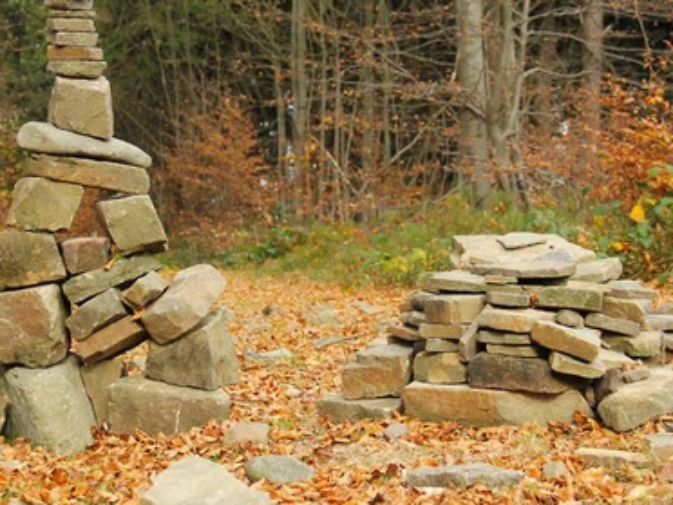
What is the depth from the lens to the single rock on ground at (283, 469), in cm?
526.2
